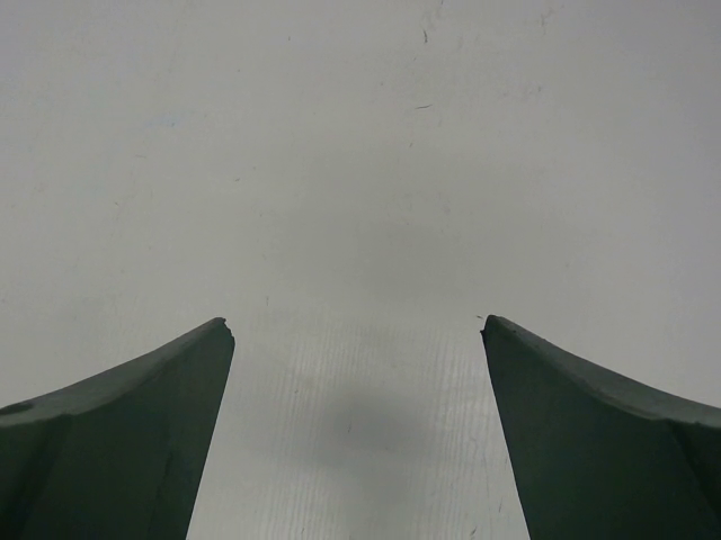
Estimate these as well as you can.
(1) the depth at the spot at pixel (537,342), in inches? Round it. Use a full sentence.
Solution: The distance from the camera to the spot at pixel (537,342) is 5 in.
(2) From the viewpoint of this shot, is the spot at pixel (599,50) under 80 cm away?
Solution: Yes.
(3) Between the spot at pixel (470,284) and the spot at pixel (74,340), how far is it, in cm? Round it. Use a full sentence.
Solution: A string stretched from the spot at pixel (74,340) to the spot at pixel (470,284) would measure 29 cm.
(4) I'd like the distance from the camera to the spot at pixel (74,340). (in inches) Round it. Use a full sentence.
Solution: The distance from the camera to the spot at pixel (74,340) is 13 in.
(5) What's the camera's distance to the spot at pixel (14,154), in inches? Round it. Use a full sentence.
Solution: The range from the camera to the spot at pixel (14,154) is 14 in.
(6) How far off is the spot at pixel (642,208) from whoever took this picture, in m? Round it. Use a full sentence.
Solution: The estimated depth of the spot at pixel (642,208) from the camera is 0.33 m.
